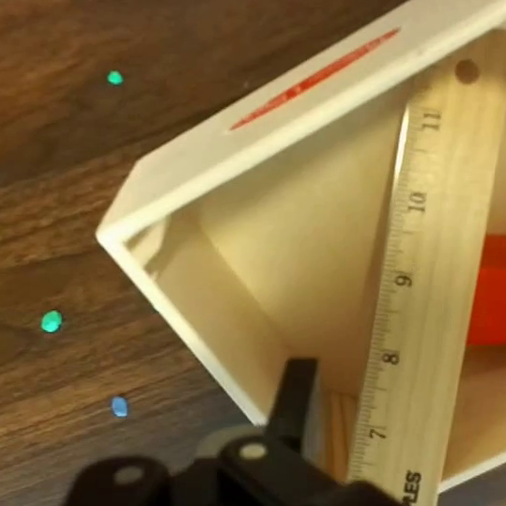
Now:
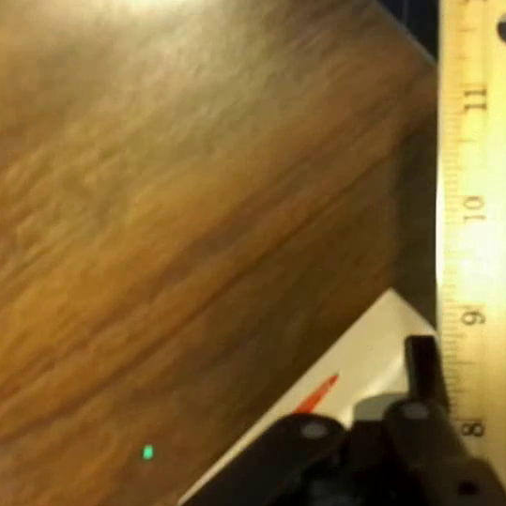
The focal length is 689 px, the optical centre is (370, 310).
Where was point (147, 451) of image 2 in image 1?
[115, 76]
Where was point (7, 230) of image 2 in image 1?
out of view
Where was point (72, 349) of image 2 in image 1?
out of view
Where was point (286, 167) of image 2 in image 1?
out of view
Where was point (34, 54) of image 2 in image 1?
out of view
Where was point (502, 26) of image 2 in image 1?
out of view
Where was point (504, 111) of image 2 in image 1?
out of view
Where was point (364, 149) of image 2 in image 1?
out of view
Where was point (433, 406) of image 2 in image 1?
on the gripper
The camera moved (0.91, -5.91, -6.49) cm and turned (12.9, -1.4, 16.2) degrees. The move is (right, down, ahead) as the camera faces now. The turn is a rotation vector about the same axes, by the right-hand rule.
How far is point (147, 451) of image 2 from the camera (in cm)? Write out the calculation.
Match in image 1: (115, 76)
Lens distortion: small
With the camera's turn undone = (115, 76) rotated by (-12.9, 1.4, -16.2) degrees = (112, 312)
Parallax in y = 312 - 451 = -139 px
Pixels from centre = 312 - 310 = 2 px
Depth = (focal length * move down - pixels from centre * move ahead) / parallax = (689 * (-5.91) - 2 * (-6.49)) / (-139) = (-4071.99 - (-12.98)) / (-139) = -4059.01 / (-139) = 29.2 cm
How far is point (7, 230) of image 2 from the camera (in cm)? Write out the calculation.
Match in image 1: out of view, so can't triangulate
Depth by eye ≈ 26.2 cm
